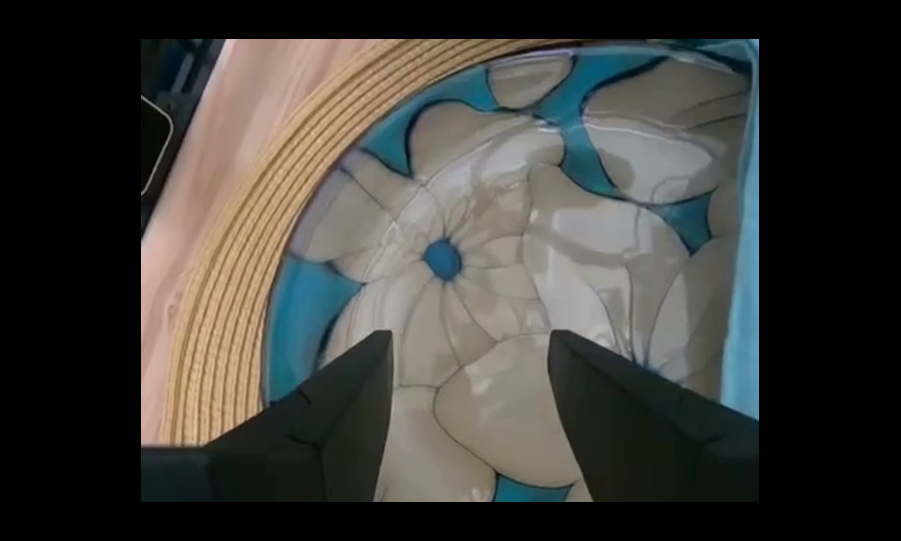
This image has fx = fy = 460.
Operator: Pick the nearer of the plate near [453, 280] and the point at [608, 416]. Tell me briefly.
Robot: The point at [608, 416] sits closer.
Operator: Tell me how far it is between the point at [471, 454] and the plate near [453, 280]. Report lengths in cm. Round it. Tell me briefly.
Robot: Just about 6 cm.
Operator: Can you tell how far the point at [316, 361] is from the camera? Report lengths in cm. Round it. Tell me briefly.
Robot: It's about 17 cm away.
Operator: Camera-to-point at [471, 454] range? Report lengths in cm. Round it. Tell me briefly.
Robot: Roughly 15 cm from the viewpoint.
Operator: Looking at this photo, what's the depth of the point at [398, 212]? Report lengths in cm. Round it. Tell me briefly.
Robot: Estimated at 17 cm.
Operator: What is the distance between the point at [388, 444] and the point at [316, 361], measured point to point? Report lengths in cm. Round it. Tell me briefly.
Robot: Approximately 4 cm.
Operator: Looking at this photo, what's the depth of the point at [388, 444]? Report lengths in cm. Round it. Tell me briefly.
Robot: About 15 cm.
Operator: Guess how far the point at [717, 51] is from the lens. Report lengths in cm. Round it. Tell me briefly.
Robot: The camera is 16 cm from the point at [717, 51].
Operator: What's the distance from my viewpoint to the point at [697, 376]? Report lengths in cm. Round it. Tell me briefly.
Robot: Estimated at 15 cm.
